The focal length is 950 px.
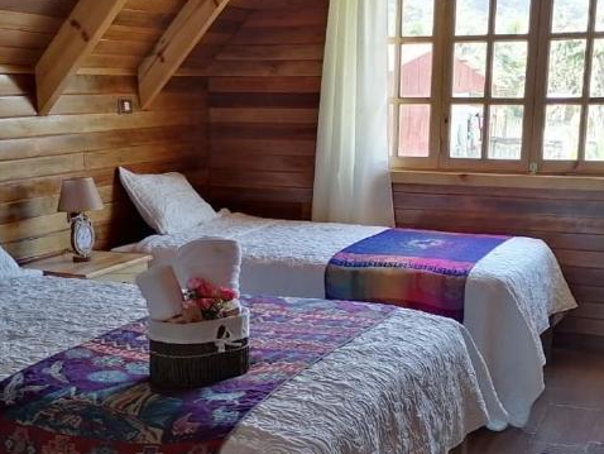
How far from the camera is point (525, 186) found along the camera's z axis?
4932 mm

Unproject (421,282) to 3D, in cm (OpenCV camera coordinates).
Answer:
(49, 23, 393)

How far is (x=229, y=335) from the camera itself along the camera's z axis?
2.39m

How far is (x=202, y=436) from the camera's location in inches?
80.3

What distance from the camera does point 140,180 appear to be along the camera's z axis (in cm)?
489

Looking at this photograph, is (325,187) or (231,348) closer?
(231,348)

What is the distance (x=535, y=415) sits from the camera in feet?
12.7

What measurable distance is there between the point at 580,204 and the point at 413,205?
88cm

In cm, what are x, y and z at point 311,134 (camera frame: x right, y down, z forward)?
(5, -52, 546)

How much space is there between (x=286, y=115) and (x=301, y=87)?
0.18 metres

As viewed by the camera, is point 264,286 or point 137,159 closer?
point 264,286

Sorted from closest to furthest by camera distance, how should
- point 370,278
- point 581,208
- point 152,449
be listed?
point 152,449 < point 370,278 < point 581,208

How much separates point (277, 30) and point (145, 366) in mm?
3301

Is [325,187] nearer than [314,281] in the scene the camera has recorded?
No

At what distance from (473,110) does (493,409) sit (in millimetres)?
2349

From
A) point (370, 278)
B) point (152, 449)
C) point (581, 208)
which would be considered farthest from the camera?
point (581, 208)

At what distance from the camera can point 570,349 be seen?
4862mm

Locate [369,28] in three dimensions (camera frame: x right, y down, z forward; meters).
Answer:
(0.35, -1.02, 5.07)

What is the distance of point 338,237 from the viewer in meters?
4.68

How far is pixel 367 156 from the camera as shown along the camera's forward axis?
5140mm

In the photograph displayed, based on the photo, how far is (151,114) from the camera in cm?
515

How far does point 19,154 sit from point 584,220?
9.09ft

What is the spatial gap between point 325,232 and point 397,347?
2.20 meters
